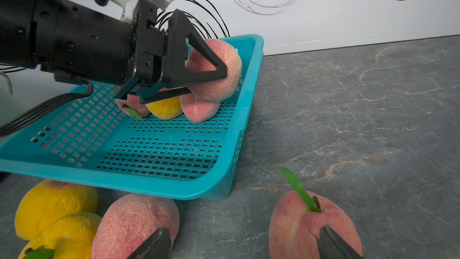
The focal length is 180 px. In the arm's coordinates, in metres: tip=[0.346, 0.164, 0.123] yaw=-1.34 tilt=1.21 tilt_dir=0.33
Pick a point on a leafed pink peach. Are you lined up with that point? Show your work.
Leafed pink peach: at (297, 231)
Where the gripper would land if it went straight down: (268, 241)
Error right in the picture ≈ 0.025 m
Error up in the picture ≈ 0.002 m
Picture right, in the arm's axes = (cos(yaw), sin(yaw)) = (cos(-1.34), sin(-1.34)) = (0.229, -0.973)
Picture up, in the arm's axes = (-sin(yaw), cos(yaw)) = (0.973, 0.229)
Move = error right × picture right + error up × picture up = 0.025 × (0.229, -0.973) + 0.002 × (0.973, 0.229) = (0.008, -0.024) m
Target = tip + move = (0.346, 0.164) + (0.008, -0.024) = (0.354, 0.140) m
Distance to move = √(0.008² + (-0.024)²) = 0.025 m
Lined up (within 0.02 m)? 0.025 ≥ 0.02, so no
